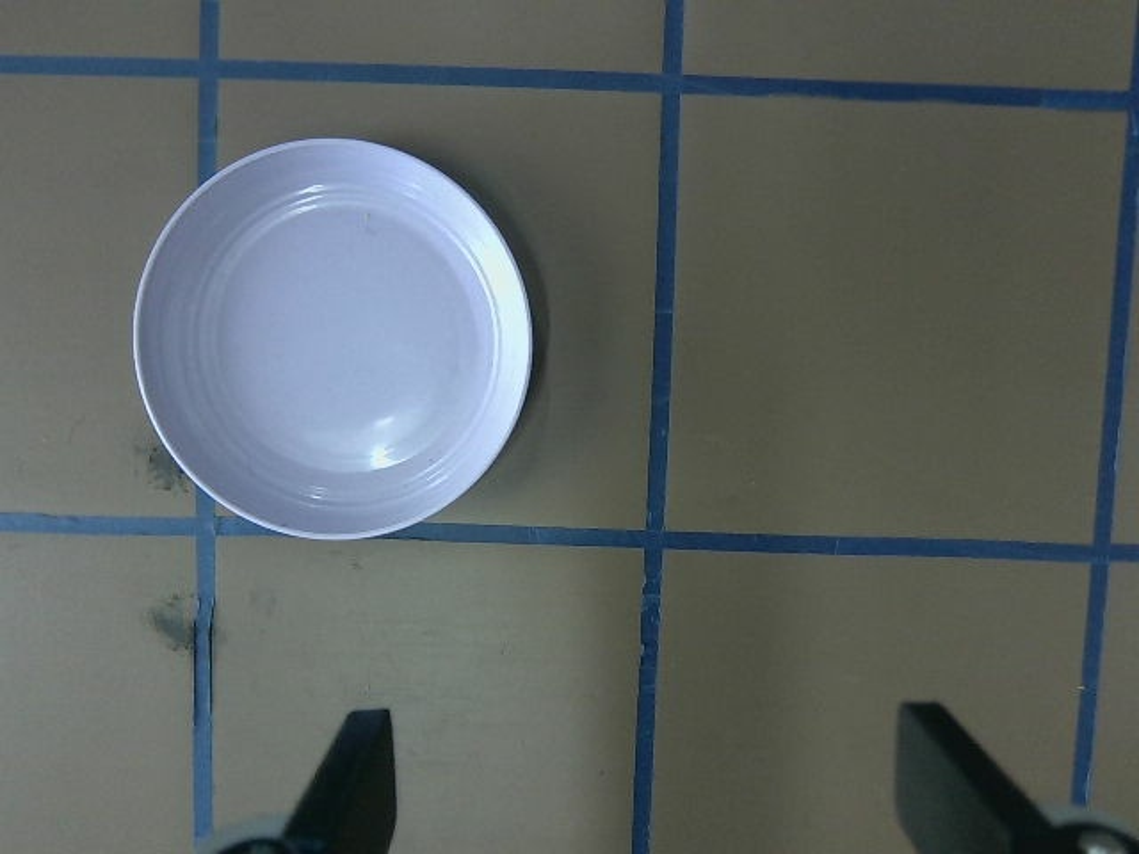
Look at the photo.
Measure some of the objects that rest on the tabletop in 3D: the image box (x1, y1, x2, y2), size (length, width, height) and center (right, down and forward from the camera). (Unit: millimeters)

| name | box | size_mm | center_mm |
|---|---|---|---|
| white plate | [133, 139, 530, 539] | [193, 190, 26] | [-119, -44, 424] |

